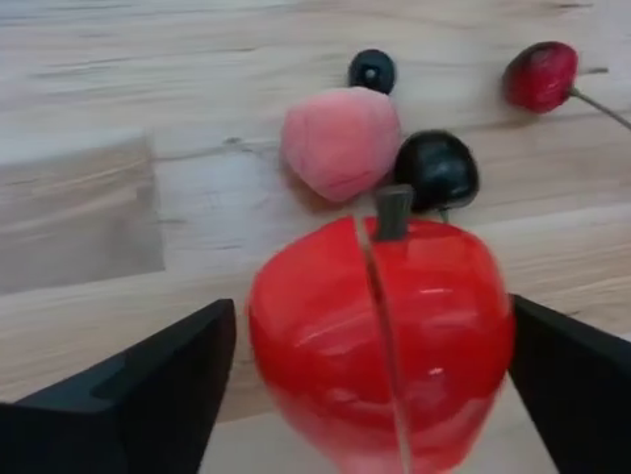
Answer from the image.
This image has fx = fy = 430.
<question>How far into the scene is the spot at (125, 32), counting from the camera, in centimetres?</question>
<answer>approx. 13.7 cm</answer>
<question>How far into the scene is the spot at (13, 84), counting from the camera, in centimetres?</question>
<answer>approx. 13.0 cm</answer>
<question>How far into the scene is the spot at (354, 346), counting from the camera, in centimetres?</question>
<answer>approx. 7.6 cm</answer>
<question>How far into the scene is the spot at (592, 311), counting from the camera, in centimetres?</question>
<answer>approx. 14.9 cm</answer>
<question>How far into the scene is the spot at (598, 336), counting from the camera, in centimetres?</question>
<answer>approx. 7.7 cm</answer>
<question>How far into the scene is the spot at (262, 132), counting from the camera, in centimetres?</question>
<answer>approx. 13.9 cm</answer>
